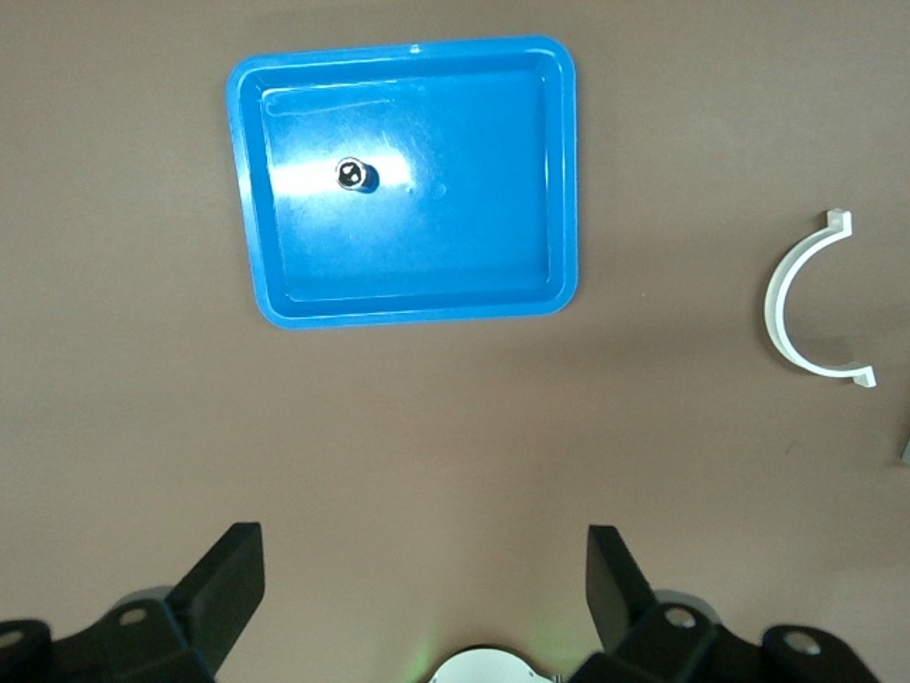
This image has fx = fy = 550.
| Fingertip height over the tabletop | 44.7 centimetres. |
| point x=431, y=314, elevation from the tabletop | 2.4 centimetres. |
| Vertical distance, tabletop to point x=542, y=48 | 3.4 centimetres. |
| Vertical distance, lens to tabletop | 59.1 centimetres. |
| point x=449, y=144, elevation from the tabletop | 0.0 centimetres. |
